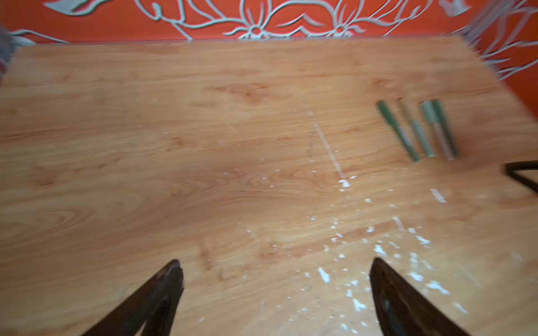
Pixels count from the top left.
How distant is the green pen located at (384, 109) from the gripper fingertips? 431 millimeters.
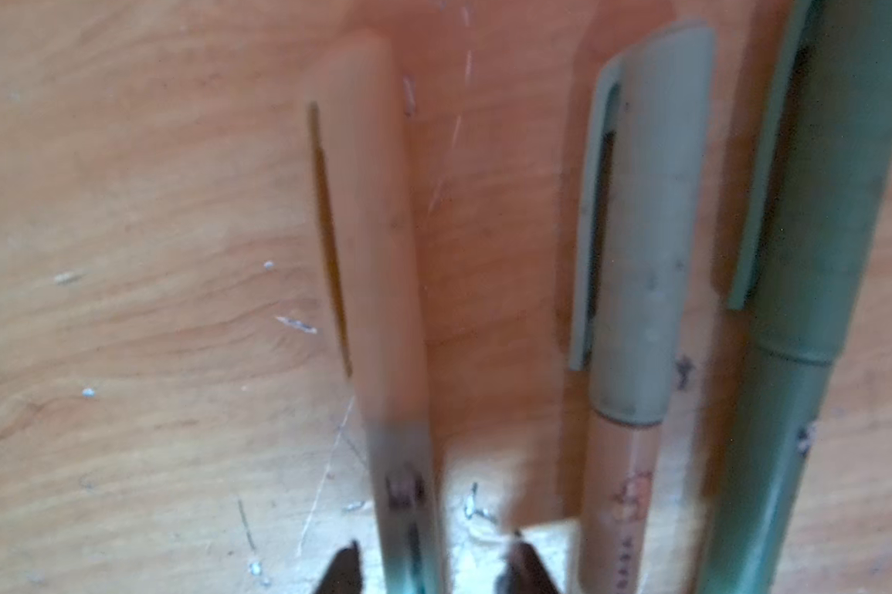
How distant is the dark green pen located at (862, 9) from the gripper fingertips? 106 millimeters.
